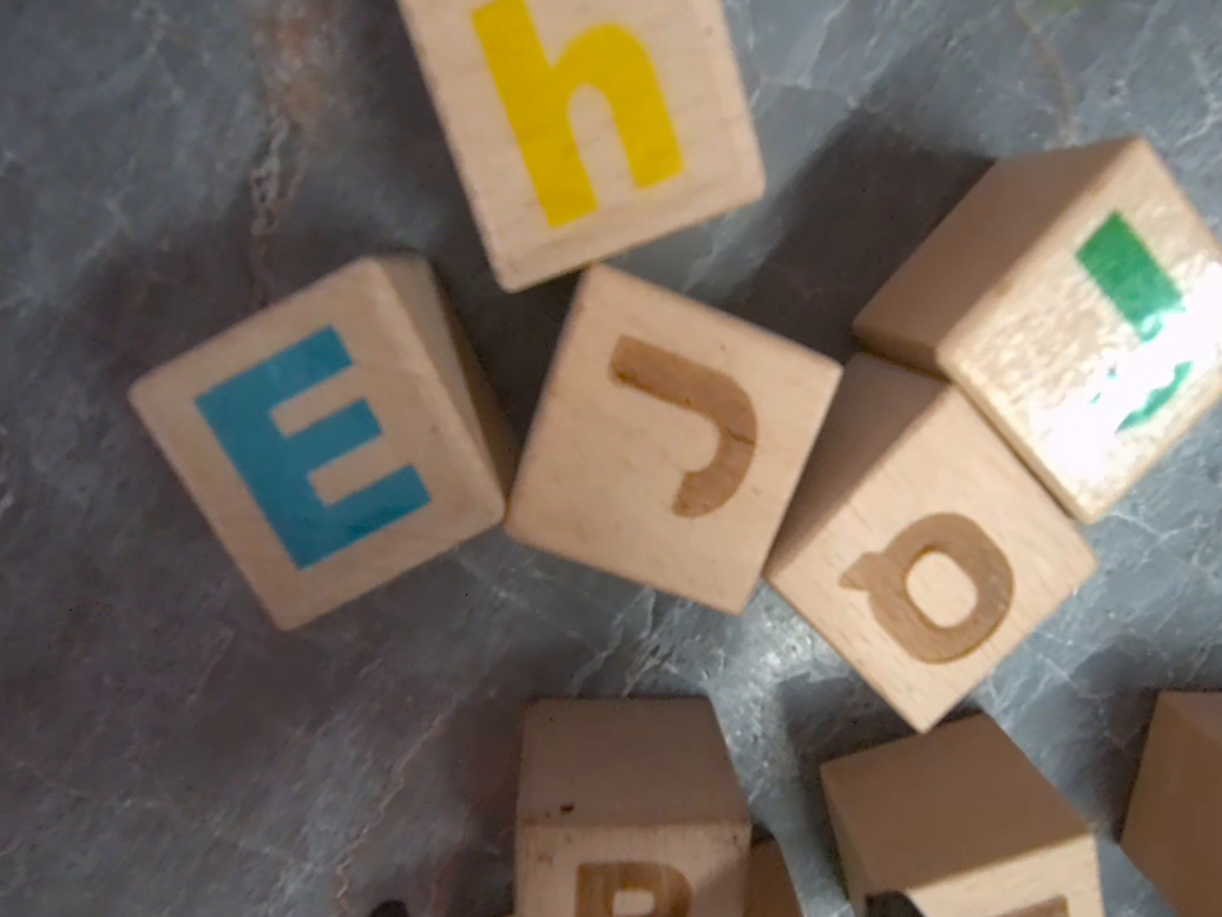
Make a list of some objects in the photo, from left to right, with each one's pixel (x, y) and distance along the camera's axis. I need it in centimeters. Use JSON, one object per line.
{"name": "wooden letter block", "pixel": [343, 437], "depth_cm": 8.3}
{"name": "wooden letter block", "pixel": [670, 440], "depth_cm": 8.6}
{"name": "wooden letter block", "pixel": [912, 538], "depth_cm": 9.2}

